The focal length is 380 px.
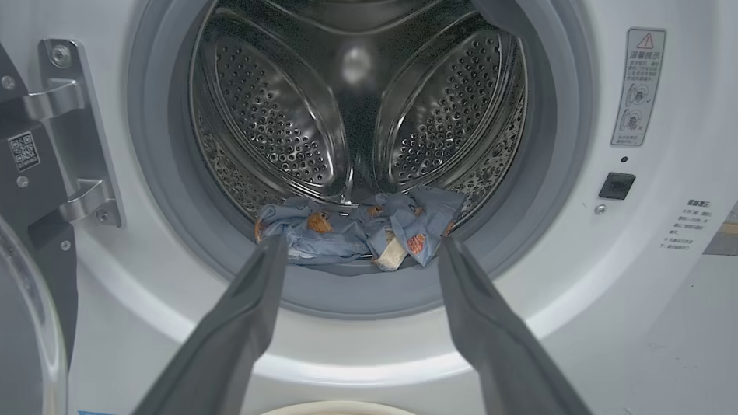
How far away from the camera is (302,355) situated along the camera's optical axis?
38.3 centimetres

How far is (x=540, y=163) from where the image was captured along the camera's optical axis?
29.1 cm

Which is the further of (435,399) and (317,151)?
(317,151)

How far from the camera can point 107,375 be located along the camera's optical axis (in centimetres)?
36.6

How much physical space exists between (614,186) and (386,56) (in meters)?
0.373

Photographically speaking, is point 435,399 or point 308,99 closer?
point 435,399

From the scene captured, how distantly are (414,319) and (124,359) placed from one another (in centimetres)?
27.6

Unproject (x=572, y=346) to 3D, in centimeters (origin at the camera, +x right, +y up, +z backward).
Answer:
(19.9, -13.7, -36.2)

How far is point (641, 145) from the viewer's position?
0.271 m

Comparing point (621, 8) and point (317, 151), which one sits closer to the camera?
point (621, 8)

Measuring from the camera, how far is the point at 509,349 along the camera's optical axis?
0.226 ft

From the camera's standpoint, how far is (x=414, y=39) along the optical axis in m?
0.533

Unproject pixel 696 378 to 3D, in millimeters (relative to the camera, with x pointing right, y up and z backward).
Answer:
(653, -343, -718)

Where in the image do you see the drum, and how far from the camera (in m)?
(267, 106), 0.607 m

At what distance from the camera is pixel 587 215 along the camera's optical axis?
0.305 meters

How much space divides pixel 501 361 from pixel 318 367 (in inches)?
14.00

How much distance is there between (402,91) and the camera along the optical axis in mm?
574

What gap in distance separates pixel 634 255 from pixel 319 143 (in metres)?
0.476
